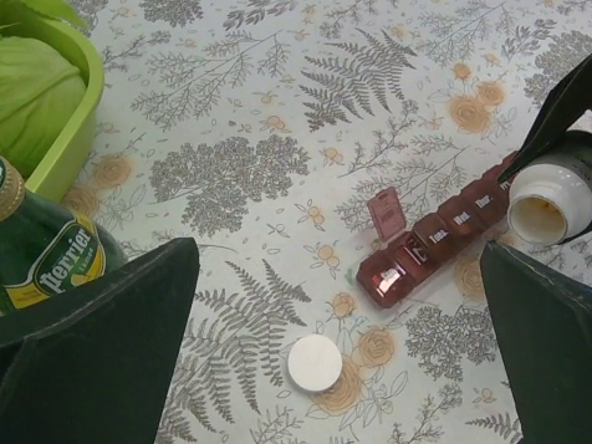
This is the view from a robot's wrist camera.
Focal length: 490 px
1. How much more must the gripper move forward for its fingers to be level with the grey-and-white pill bottle located at (557, 192) (centimetres)?
9.5 centimetres
2. The grey-and-white pill bottle located at (557, 192) right of the gripper?
yes
3. The white bottle cap located at (314, 357) is how far from the camera (centimetres)?
34.2 centimetres
4. In image terms, is the green Perrier bottle located at (37, 248) left of the end effector?
yes
5. Along the approach axis only, how far from the fingertips to the green Perrier bottle located at (37, 248) (centimetres)?
3.7 centimetres
